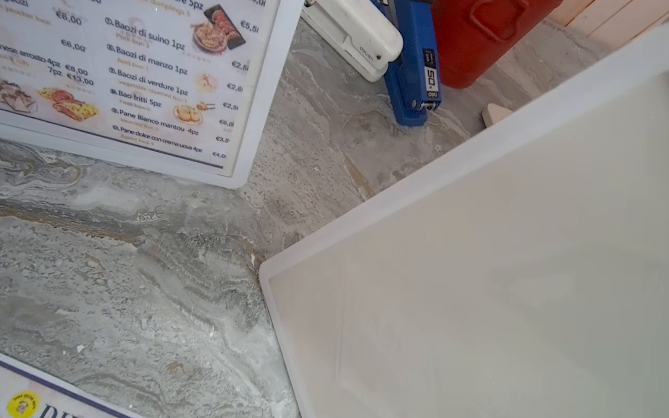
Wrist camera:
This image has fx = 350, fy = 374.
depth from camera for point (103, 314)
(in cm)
19.3
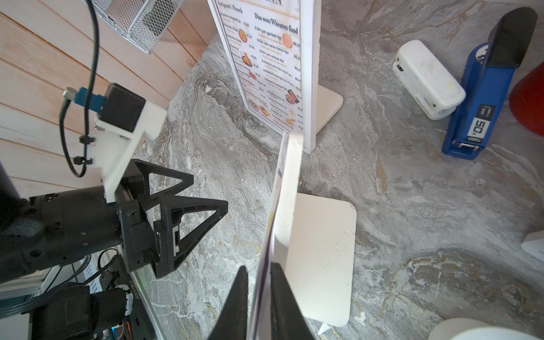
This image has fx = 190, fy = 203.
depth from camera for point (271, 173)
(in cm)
34.3
